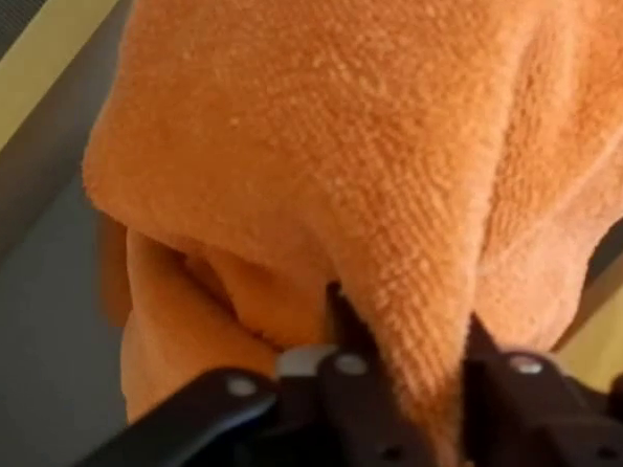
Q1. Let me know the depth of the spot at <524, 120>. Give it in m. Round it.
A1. The spot at <524, 120> sits about 0.15 metres away.

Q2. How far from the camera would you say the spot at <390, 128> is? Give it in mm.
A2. The spot at <390, 128> sits about 136 millimetres away.

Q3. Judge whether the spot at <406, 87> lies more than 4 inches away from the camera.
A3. Yep

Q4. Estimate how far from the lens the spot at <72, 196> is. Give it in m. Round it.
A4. Approximately 0.53 metres.

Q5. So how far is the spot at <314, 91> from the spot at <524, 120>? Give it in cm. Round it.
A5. I'd say 4 centimetres.

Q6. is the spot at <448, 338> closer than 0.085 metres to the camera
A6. Nope

